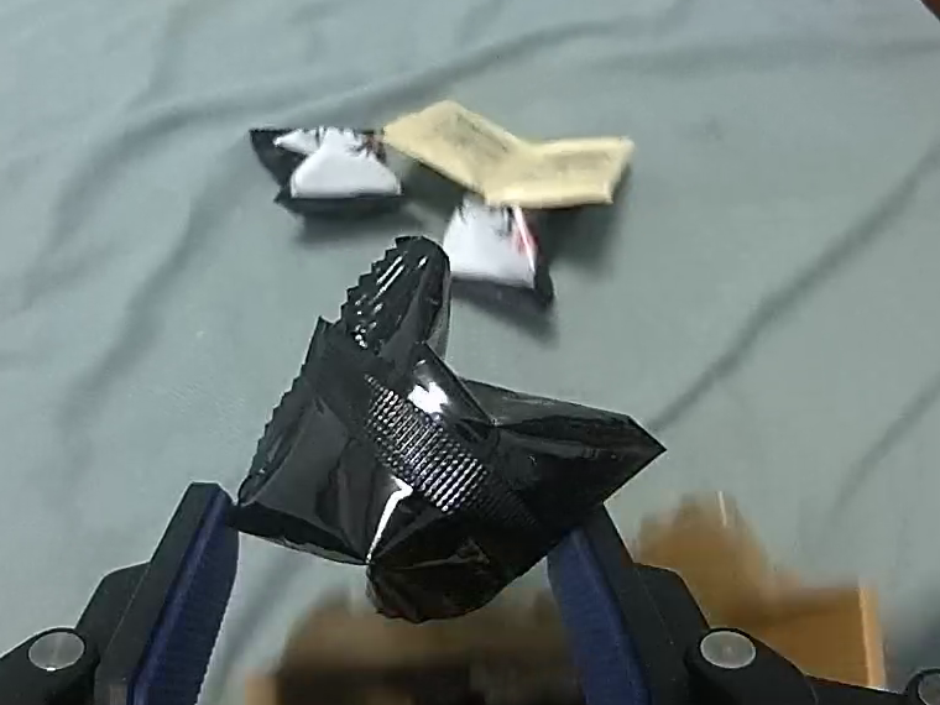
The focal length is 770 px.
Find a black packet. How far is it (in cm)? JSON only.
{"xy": [413, 473], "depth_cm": 9.7}
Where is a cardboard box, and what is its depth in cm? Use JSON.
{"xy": [330, 701], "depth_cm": 19.7}
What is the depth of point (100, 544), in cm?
23.8
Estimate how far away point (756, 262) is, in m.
0.316
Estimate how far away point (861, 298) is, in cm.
31.3
